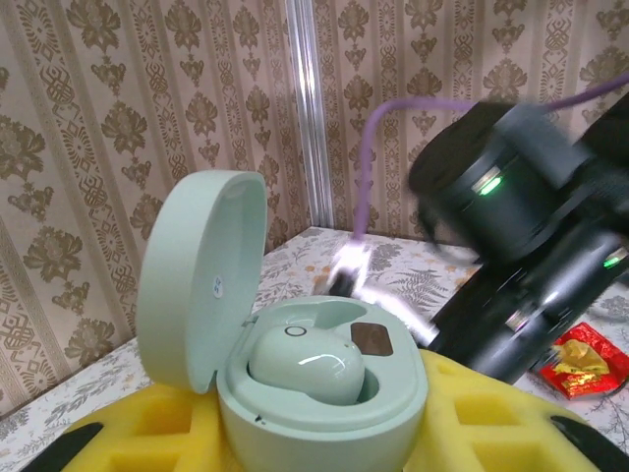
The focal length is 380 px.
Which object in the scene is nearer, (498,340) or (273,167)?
(498,340)

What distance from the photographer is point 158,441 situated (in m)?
0.057

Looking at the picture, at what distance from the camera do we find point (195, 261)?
0.054 m

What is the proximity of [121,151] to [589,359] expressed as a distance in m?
0.643

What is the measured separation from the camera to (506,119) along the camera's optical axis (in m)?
0.174

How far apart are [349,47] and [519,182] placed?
2.287 feet

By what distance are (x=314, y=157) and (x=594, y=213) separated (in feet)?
2.413

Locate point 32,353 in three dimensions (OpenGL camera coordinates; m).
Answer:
(-0.360, -0.147, -0.478)

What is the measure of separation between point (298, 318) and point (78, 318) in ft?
1.776

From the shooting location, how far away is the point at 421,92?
72.9cm

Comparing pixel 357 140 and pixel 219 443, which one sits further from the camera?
pixel 357 140

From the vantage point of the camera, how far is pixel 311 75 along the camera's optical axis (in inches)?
32.59

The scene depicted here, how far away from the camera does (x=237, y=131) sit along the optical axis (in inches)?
28.28

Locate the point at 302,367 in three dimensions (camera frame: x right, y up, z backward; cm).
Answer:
(-0.3, -2.2, -6.4)

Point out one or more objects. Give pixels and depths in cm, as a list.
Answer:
- mint-green charging case (324,413): 5.8 cm

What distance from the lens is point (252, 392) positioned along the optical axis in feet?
0.203

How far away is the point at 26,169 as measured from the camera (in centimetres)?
45.1
